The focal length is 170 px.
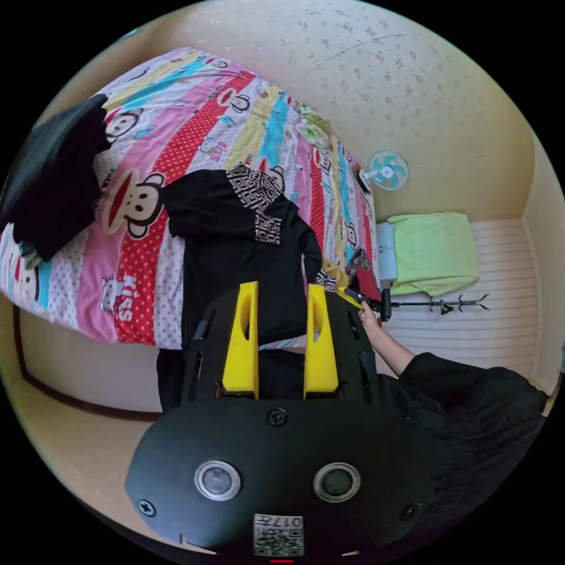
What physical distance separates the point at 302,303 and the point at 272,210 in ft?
1.23

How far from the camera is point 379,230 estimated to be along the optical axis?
2023mm

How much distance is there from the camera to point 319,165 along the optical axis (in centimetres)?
85.6

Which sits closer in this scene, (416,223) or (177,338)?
(177,338)

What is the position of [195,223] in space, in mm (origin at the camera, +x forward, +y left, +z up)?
(384, 241, 173)

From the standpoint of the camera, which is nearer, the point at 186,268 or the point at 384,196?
the point at 186,268

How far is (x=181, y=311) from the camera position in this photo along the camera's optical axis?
375 millimetres

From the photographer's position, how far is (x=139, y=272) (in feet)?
1.01

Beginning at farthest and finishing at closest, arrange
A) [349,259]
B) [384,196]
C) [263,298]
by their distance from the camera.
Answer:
[384,196] > [349,259] > [263,298]

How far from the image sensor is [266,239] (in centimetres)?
56.5

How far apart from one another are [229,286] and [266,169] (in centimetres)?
50.8

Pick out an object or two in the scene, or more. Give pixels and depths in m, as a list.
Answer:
- black long sleeve (236, 259): 0.499 m

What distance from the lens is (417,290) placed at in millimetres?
1754

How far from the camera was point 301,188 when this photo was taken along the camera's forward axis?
28.67 inches

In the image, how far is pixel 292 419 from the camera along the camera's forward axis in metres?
0.05

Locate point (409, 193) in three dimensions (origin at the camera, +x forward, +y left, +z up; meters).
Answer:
(1.425, -1.448, 1.111)

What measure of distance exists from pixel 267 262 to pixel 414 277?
1.99 m

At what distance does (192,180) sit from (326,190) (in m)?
0.76
